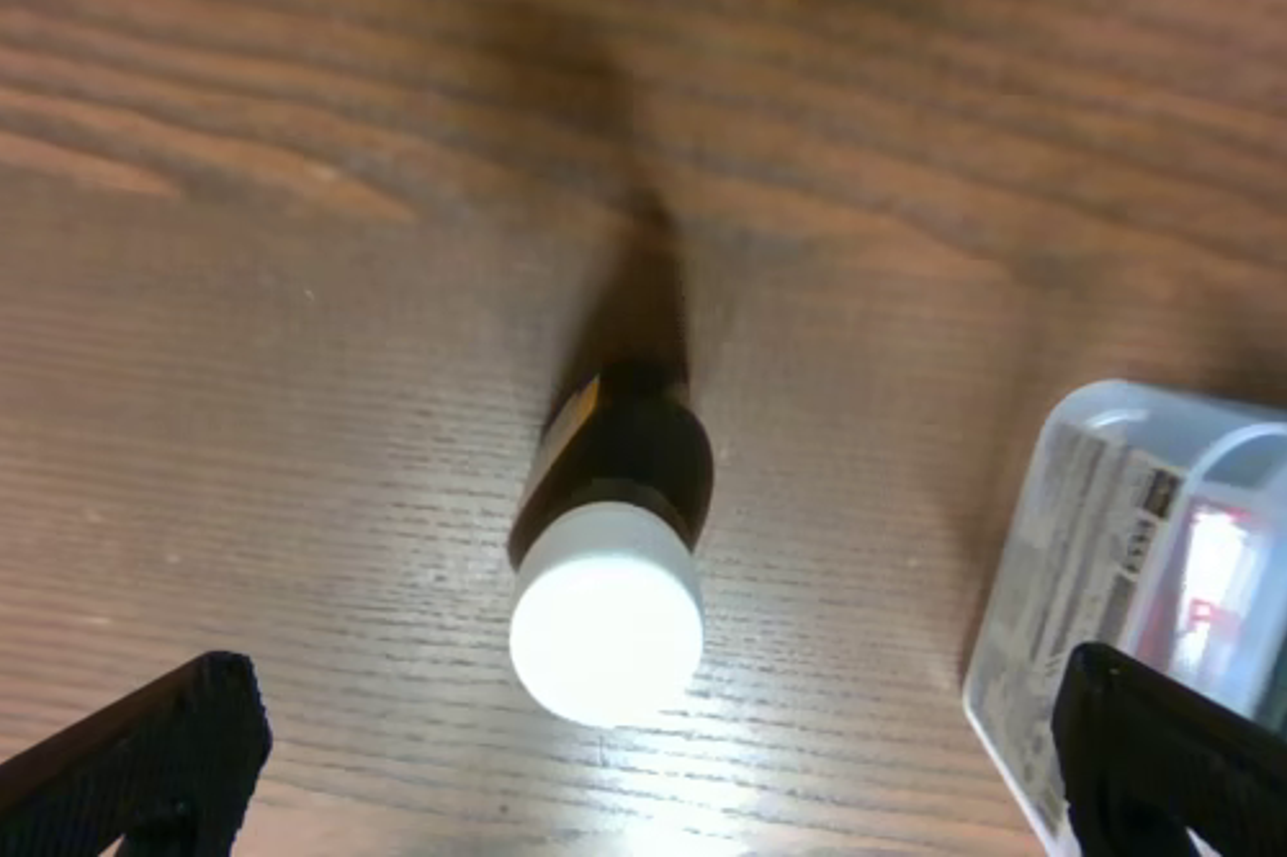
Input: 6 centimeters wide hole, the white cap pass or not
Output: Yep.
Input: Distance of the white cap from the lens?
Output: Approx. 12.2 centimeters.
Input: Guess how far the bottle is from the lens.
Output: Approx. 13.4 centimeters.
